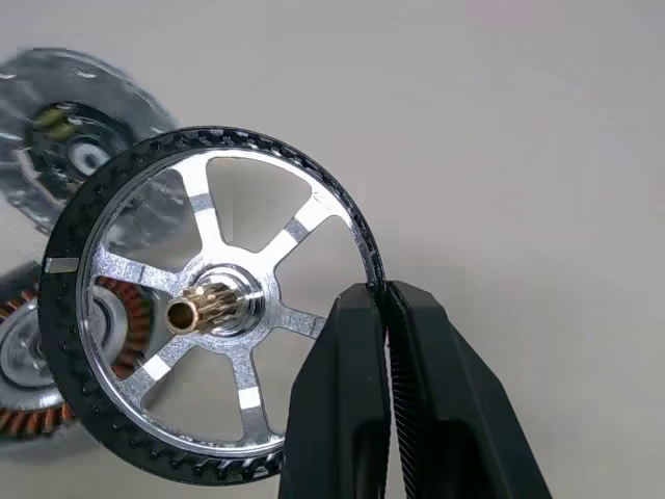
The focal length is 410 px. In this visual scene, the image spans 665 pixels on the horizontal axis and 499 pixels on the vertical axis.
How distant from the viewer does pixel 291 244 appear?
0.344 ft

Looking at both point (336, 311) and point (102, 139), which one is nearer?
point (336, 311)

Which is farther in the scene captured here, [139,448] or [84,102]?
[84,102]

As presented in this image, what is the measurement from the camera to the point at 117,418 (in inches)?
3.73

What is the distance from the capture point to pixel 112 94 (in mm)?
164

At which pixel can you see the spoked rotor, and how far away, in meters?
[203,307], 0.089 meters

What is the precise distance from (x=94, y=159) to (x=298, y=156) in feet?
0.439

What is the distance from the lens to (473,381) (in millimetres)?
63

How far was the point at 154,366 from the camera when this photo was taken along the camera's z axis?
0.363 feet

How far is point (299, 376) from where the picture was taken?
2.72 inches

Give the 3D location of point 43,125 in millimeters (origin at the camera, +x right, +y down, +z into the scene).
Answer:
(-122, -53, 173)

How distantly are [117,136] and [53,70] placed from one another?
0.032 metres

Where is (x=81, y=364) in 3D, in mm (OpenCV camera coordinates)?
(-58, 27, 96)

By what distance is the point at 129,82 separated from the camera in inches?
6.29

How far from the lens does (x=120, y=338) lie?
0.595 feet

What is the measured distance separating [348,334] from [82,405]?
68 mm

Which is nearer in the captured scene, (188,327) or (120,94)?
(188,327)

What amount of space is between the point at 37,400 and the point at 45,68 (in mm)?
133
